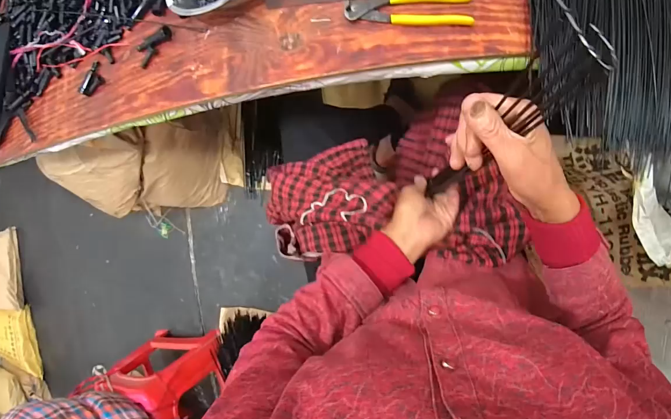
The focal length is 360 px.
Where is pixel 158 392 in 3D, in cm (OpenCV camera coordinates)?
(-53.9, 57.5, 89.6)

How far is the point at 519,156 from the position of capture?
239mm

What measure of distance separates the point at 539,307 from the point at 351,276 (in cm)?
26.3

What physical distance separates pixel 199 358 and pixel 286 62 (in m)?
1.05

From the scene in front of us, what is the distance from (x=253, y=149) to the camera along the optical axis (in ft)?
4.17

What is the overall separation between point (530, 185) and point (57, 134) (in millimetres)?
796

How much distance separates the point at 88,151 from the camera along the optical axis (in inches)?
31.54

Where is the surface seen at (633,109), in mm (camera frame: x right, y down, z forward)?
(396, -120, 336)

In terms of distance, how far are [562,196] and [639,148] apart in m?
0.25

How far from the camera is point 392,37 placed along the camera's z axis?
41.1 centimetres

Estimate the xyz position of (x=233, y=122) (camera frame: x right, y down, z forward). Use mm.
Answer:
(-379, -313, 1249)

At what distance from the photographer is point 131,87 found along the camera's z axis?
19.56 inches

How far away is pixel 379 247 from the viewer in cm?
43.3

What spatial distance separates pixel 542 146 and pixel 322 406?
252 millimetres

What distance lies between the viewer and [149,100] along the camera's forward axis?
47.6 centimetres

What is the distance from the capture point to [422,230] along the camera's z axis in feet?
1.47

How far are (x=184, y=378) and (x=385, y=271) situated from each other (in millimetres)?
908

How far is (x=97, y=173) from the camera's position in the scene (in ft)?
2.85

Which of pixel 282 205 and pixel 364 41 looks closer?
pixel 364 41
